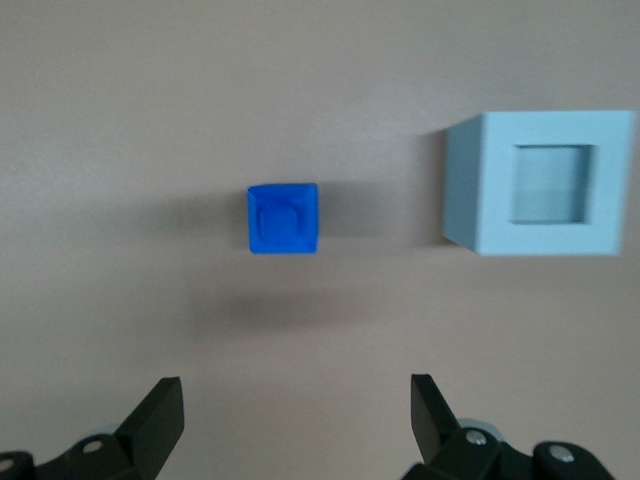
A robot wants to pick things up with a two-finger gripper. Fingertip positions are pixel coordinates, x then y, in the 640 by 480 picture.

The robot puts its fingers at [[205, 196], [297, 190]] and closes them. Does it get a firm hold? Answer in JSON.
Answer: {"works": false, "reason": "finger_hits_object"}

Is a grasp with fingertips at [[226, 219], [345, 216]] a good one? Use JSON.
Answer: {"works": true}

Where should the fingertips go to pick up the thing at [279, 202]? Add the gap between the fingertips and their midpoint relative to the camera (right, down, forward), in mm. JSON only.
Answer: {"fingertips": [[239, 217], [331, 216]], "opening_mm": 67, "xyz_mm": [-28, -17, 283]}

